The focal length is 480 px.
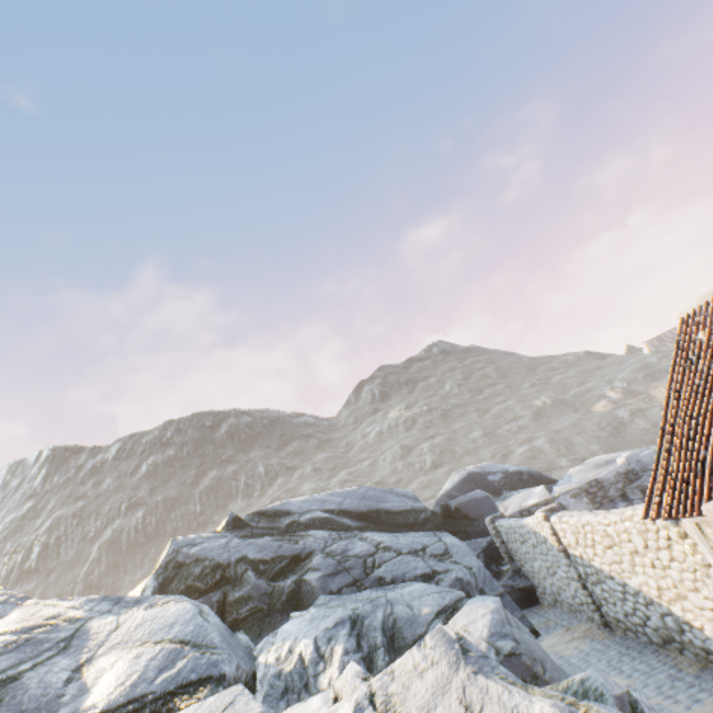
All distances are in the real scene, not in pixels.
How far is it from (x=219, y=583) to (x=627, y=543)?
13.0m

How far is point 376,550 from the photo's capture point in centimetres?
1771

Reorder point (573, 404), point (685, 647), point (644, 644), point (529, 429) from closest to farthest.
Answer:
1. point (685, 647)
2. point (644, 644)
3. point (529, 429)
4. point (573, 404)

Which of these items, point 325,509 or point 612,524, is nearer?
point 612,524

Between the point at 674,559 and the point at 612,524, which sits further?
the point at 612,524

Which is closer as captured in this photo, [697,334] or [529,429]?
[697,334]

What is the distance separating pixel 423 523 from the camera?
70.0ft

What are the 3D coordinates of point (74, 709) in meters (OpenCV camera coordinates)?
(-4.74, 5.91, 7.74)

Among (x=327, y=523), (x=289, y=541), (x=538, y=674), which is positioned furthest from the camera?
(x=327, y=523)

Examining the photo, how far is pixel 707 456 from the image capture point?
8.03m

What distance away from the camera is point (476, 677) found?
409cm

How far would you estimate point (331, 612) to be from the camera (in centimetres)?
1243

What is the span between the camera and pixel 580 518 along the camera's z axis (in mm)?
12626

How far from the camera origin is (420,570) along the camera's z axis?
53.3 ft

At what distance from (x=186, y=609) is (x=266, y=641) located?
2314 mm

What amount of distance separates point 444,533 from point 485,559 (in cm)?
237

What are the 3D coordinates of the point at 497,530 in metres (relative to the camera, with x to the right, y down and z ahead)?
(5.43, 6.94, 19.99)

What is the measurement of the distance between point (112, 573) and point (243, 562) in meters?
68.2

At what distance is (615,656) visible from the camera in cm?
1202

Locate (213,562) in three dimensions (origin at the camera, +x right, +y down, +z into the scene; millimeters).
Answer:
(-5301, 7553, 17315)

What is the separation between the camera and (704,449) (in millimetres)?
8213

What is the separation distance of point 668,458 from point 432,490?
5275 centimetres

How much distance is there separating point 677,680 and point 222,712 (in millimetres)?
8656
